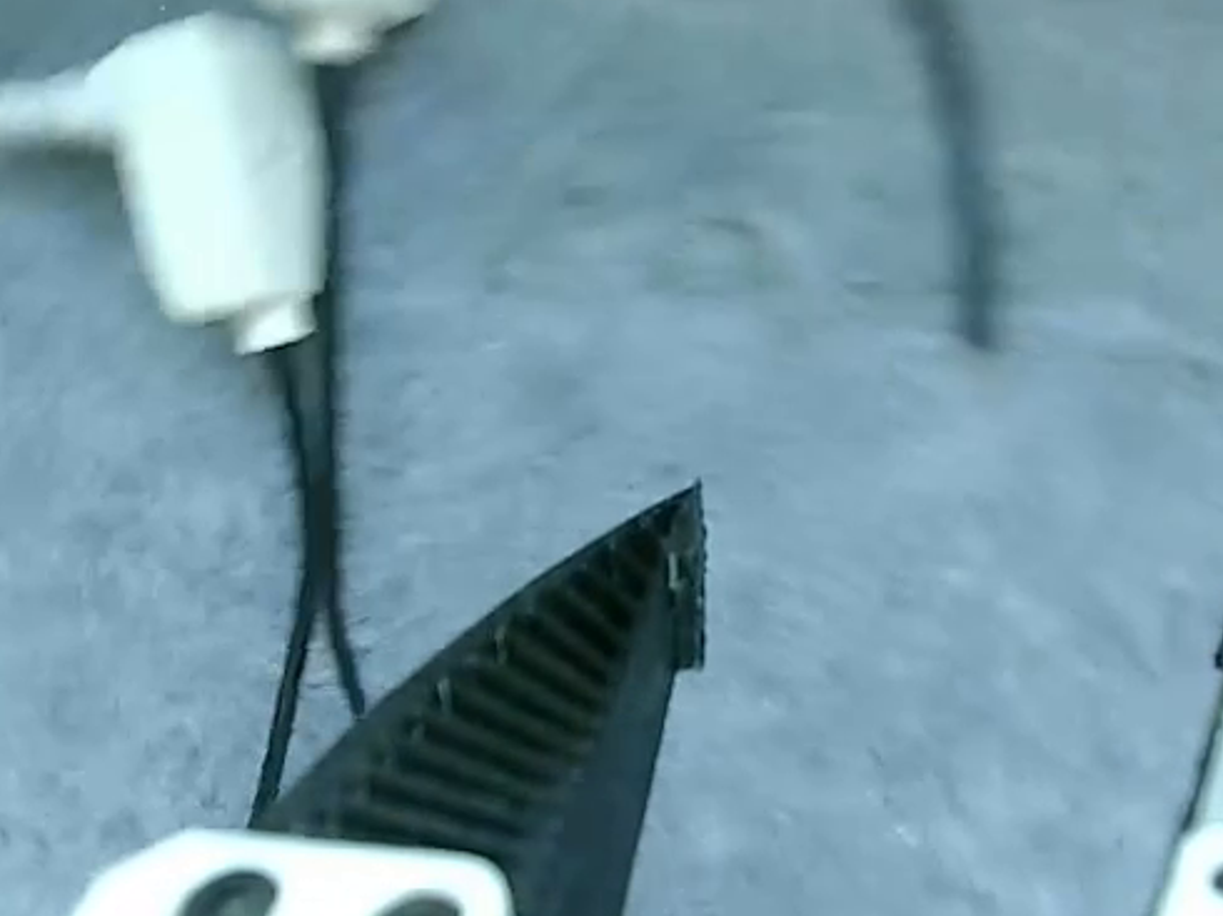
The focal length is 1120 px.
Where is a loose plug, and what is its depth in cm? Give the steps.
Position in the image: (203, 180)
Edge pixels: (132, 227), (288, 52)
Apparent size = √((288 - 132)² + (227 - 52)²) = 234 px
Actual size ≈ 4.0 cm
Distance = focal length · actual size / apparent size = 1120 · 4.0 / 234 = 19.1 cm
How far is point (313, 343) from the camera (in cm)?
21.4
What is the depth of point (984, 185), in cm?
19.3
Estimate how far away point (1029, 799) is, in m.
0.210
